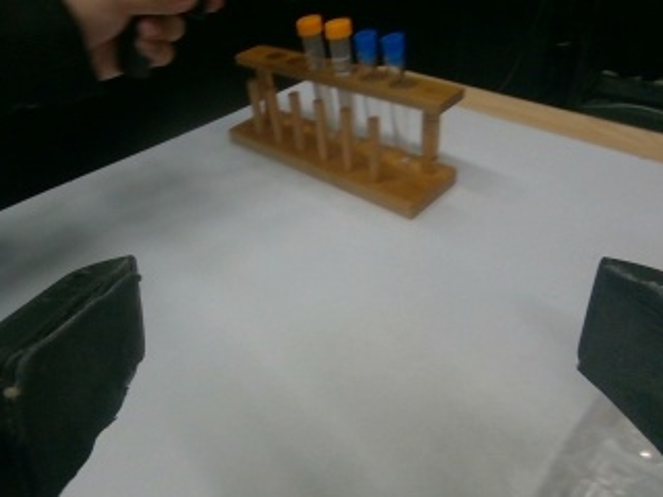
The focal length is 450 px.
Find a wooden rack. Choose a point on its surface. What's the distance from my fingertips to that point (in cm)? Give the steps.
Where the fingertips would meet: pixel (349, 282), depth ≈ 11.2 cm
Wooden rack: pixel (398, 179), depth ≈ 38.1 cm
Ahead = object depth − fingertip depth = 38.1 − 11.2 = 26.9 cm
Right of the fingertips ≈ 6.3 cm
Down from the fingertips ≈ -6.8 cm
Straight-line distance = √(ahead² + right² + down²) = √(26.9² + 6.3² + (-6.8)²) = 28.5 cm
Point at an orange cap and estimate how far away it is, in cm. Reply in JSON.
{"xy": [309, 21], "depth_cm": 38.0}
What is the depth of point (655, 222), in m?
0.328
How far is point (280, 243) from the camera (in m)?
0.355
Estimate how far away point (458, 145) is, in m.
0.439
